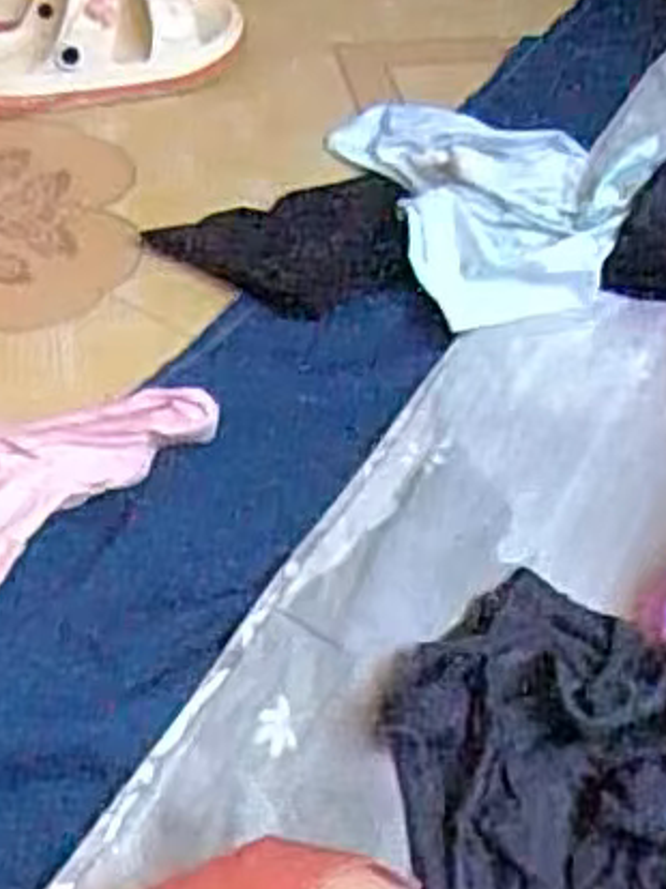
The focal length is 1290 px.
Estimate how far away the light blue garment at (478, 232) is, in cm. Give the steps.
Endpoints: (328, 138), (646, 180)
True size: about 25.6 cm
Size in the image = sqrt((646 - 328)^2 + (180 - 138)^2) = 321 px
Distance = focal length * true size / size in the image = 1290 * 25.6 / 321 = 102.9 cm
